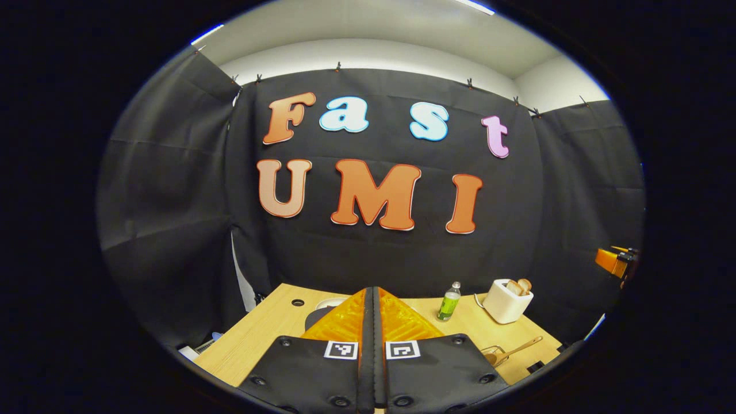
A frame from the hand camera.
spatial distance point 499,164 to point 416,169 (centimeters) = 47.3
point 416,169 camera distance (centimeters) = 76.1
far object point 290,133 vs point 489,328 = point 290,133
